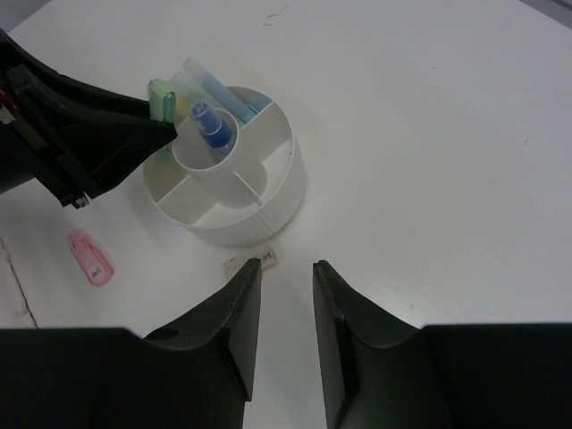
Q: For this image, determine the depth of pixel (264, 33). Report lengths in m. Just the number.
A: 0.484
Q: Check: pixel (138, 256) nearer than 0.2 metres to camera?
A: no
